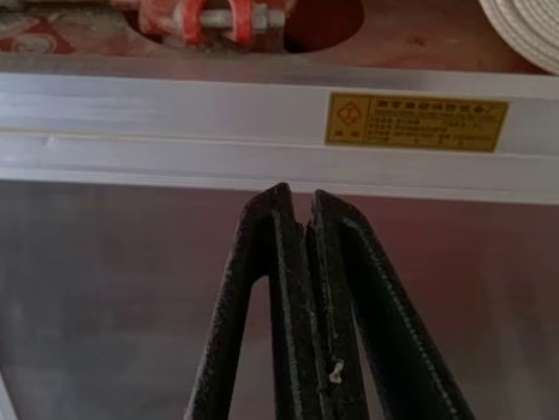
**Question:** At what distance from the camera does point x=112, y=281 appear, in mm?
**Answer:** Roughly 518 mm.

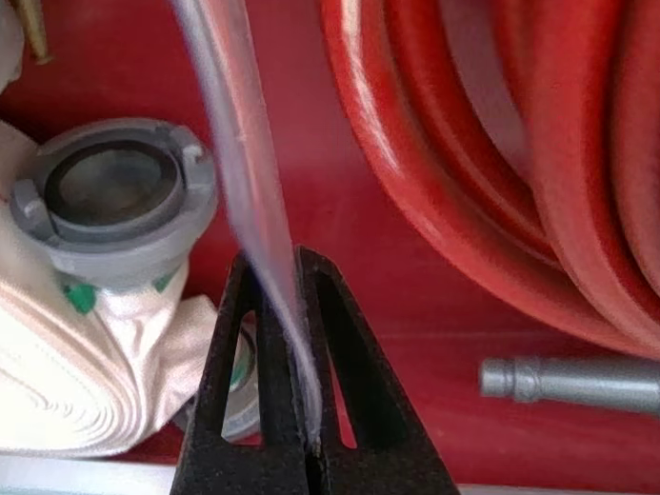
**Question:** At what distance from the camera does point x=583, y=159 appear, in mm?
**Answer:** Roughly 175 mm.

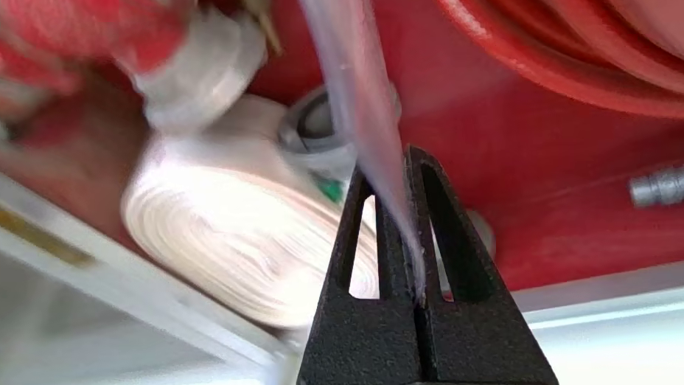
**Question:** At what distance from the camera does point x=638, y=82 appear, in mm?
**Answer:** Roughly 287 mm.

